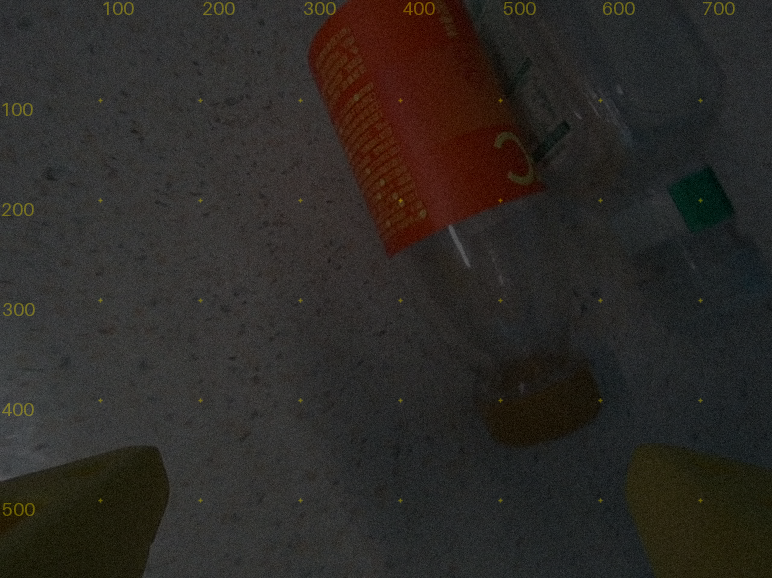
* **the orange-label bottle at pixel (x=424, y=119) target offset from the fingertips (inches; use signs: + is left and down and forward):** [-0.3, -2.2, +3.0]
